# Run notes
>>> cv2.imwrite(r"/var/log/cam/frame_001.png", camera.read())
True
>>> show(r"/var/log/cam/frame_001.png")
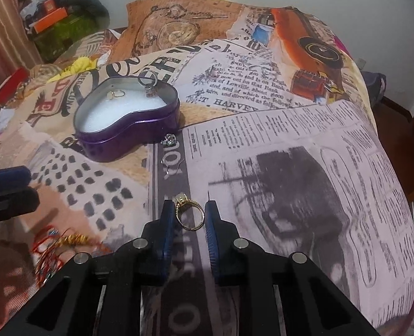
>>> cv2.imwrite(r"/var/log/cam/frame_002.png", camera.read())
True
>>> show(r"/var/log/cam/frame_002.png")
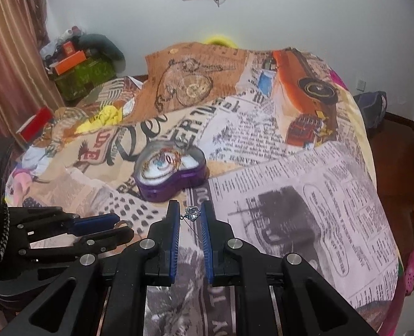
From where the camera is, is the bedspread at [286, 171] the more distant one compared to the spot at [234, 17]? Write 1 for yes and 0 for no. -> 0
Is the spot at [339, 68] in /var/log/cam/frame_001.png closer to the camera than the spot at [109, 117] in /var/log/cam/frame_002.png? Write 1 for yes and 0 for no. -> 1
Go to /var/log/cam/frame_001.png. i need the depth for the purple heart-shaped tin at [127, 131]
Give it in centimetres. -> 15
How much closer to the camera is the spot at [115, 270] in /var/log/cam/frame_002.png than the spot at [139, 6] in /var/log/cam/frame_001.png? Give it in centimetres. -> 39
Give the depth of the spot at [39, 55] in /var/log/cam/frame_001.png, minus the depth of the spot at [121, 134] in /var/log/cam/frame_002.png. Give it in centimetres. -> 62
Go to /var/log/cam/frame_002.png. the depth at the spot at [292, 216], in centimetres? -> 21
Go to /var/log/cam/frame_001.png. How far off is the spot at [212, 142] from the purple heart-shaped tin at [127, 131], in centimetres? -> 7
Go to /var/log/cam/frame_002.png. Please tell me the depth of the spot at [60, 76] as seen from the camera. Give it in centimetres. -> 118
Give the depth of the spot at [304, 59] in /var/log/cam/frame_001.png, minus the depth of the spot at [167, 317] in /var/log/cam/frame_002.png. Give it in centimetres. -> 29
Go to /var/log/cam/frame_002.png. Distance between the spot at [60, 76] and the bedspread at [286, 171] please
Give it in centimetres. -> 184
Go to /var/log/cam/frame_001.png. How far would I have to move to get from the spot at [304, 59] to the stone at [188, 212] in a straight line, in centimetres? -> 52
